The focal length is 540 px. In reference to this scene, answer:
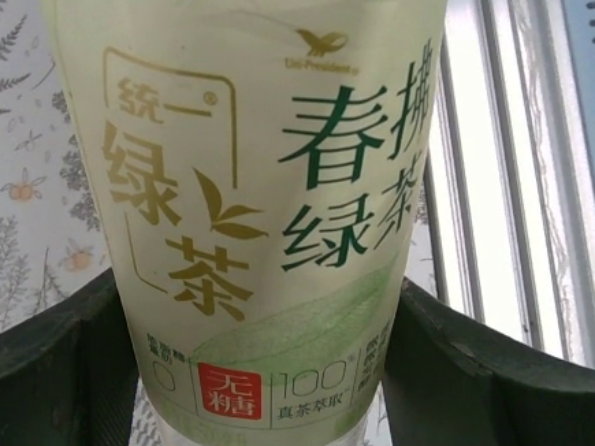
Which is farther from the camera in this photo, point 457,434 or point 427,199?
point 427,199

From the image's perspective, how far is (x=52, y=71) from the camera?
0.348m

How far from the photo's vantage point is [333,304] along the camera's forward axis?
0.295 ft

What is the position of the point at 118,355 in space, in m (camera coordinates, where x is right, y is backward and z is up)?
(-0.038, -0.111, -0.028)

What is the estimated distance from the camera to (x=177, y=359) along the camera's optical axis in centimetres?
10.0

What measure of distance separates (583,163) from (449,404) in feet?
0.900

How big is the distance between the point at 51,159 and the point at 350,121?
1.064ft

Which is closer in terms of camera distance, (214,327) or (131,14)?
(131,14)

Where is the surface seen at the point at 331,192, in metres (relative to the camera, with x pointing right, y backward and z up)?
(0.005, -0.074, 0.004)

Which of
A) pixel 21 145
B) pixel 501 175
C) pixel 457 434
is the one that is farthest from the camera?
pixel 21 145

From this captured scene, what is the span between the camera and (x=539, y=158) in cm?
32.2

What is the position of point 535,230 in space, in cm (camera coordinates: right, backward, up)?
(13.6, -31.8, -0.4)

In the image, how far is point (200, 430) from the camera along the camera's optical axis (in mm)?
113

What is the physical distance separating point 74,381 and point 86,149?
1.54 inches

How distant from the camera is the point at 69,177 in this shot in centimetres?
34.0

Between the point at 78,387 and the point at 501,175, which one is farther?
the point at 501,175

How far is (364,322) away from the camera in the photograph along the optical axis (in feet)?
0.325

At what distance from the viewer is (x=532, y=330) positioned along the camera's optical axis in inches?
12.35

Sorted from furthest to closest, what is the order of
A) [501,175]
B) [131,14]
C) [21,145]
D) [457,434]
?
[21,145]
[501,175]
[457,434]
[131,14]

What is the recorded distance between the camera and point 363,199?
0.077 meters

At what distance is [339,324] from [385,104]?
0.041 m

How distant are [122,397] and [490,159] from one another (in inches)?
10.58
